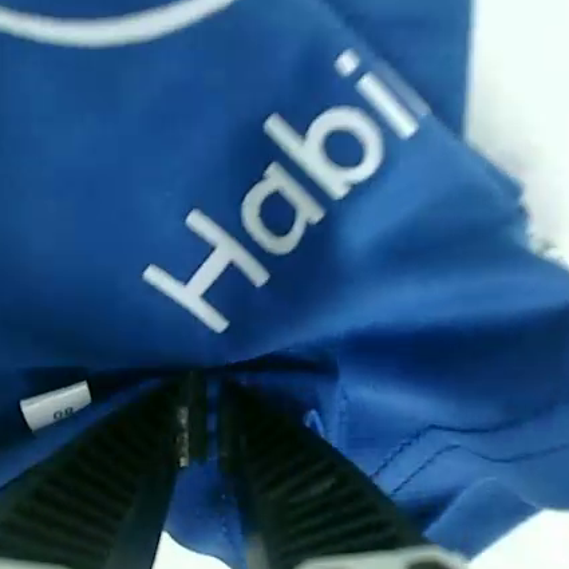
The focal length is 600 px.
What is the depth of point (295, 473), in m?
0.099
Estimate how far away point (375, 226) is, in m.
0.110
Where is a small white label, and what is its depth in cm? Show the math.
Location: (54, 409)
Endpoints: (23, 417), (90, 395)
Size in the image = √((90 - 23)² + (417 - 395)²) = 71 px
Actual size ≈ 1.6 cm
Distance = focal length × actual size / size in the image = 600 × 1.6 / 71 = 13.5 cm
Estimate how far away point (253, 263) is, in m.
0.117
